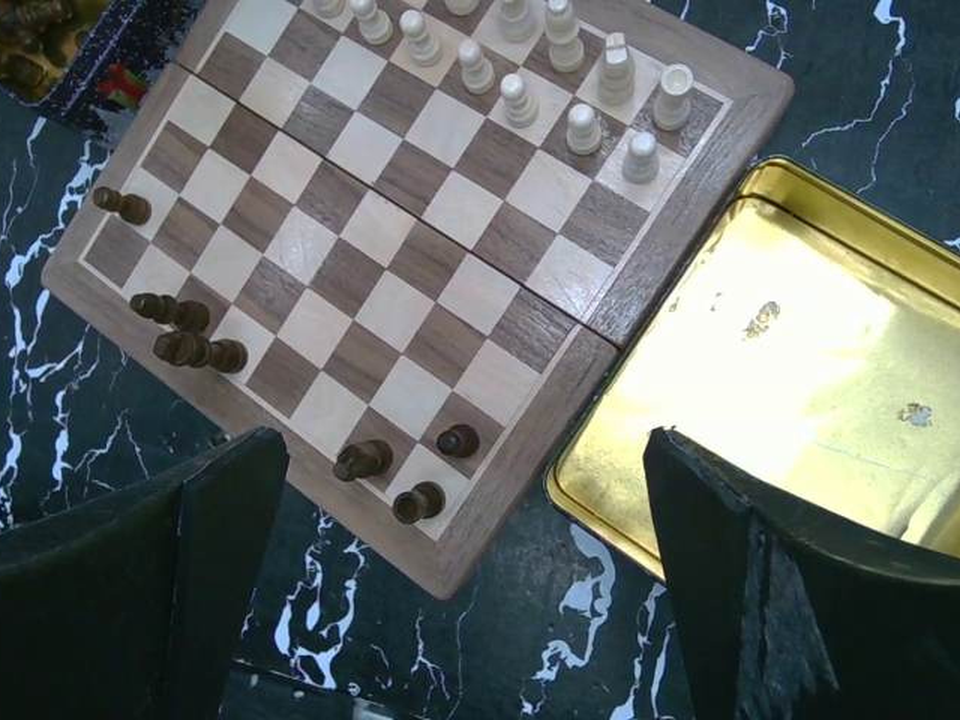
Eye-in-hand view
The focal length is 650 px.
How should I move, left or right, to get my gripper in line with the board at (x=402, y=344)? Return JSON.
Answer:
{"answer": "left"}
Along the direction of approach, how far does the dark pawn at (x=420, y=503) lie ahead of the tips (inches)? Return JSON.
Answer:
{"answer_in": 2.0}
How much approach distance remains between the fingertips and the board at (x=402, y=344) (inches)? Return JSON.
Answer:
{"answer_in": 5.0}
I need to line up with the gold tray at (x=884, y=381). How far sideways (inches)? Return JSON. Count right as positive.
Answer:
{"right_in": 7.2}
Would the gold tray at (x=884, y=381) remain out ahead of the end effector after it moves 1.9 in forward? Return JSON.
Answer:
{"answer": true}
